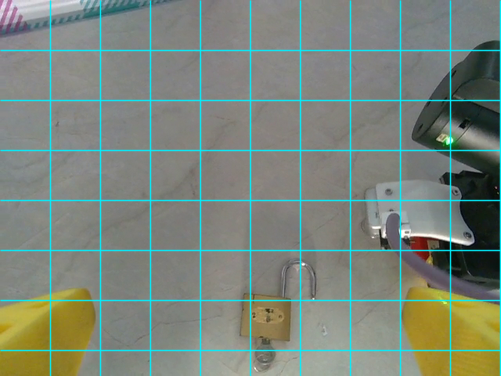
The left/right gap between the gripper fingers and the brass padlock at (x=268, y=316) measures 21 mm to the right.
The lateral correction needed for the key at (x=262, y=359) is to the right.
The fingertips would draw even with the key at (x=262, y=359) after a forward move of 122 mm.
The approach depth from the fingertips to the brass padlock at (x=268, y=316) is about 142 mm.
